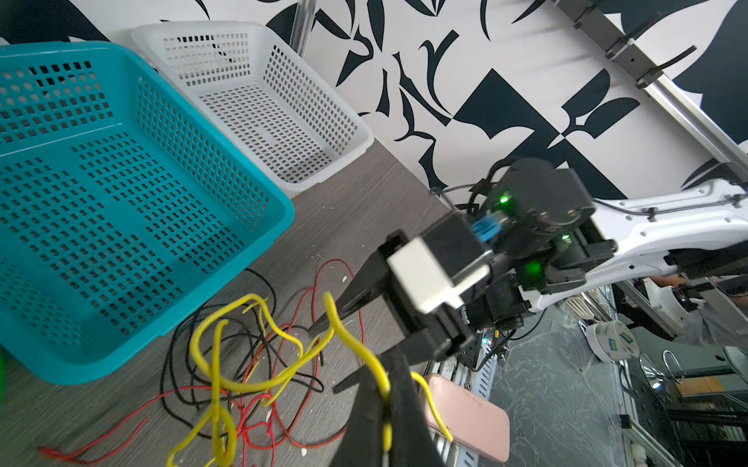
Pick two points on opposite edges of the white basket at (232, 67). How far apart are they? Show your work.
True size ≈ 35.7 cm
Edges: (185, 22), (339, 170)
Apparent size = √((339 - 185)² + (170 - 22)²) = 214 px
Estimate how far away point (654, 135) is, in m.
0.515
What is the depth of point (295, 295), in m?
0.423
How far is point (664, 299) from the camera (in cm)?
117.3
